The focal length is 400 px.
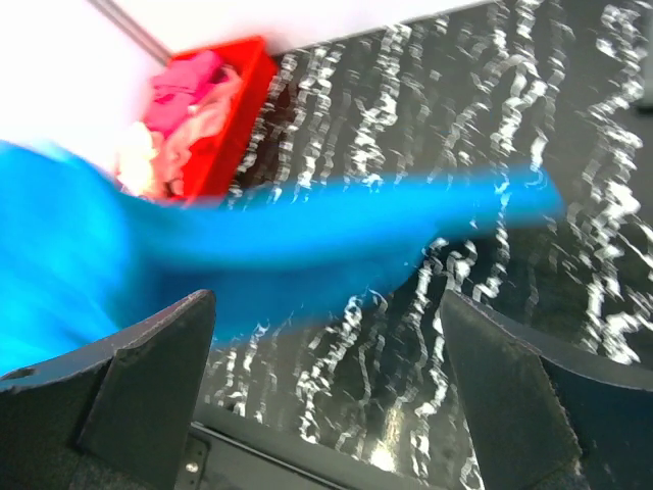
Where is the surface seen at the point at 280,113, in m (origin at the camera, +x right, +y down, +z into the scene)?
(-0.099, -0.267, 0.785)

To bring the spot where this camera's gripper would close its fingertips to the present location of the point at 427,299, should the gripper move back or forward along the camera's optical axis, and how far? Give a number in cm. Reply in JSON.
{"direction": "forward", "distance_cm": 36.5}

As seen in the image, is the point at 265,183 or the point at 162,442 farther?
the point at 265,183

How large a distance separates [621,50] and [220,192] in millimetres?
646

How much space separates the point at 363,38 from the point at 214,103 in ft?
1.002

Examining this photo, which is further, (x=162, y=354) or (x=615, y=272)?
(x=615, y=272)

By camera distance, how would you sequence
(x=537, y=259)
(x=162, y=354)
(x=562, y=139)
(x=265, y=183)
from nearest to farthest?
1. (x=162, y=354)
2. (x=537, y=259)
3. (x=562, y=139)
4. (x=265, y=183)

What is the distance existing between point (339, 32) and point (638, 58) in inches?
19.30

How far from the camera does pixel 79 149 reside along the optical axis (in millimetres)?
793

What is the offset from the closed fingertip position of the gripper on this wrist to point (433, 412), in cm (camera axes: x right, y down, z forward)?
(12.2, 17.1, 31.5)

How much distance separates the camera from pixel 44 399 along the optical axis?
62mm

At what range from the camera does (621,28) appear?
51.2cm

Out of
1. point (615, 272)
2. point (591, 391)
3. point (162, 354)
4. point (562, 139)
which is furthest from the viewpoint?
point (562, 139)

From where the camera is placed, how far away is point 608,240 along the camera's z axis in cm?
43.7

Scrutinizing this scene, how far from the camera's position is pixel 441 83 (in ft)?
2.039

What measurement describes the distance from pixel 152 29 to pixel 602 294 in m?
0.964

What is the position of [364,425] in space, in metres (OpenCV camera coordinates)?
(0.043, 0.220, 0.498)

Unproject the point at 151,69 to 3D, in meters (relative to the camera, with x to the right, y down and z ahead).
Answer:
(-0.408, -0.409, 0.903)

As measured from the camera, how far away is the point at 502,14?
23.99 inches

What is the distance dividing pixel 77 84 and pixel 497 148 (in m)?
0.787

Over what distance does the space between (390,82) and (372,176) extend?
179 mm

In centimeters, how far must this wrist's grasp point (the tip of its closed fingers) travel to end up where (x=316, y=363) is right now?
43.4

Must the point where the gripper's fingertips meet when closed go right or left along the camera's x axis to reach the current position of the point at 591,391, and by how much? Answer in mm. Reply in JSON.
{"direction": "right", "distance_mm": 44}

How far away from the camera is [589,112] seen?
0.494 meters

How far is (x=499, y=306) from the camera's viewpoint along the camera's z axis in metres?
0.468

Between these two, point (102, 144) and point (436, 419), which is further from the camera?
point (102, 144)

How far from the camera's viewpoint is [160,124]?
2.720 feet
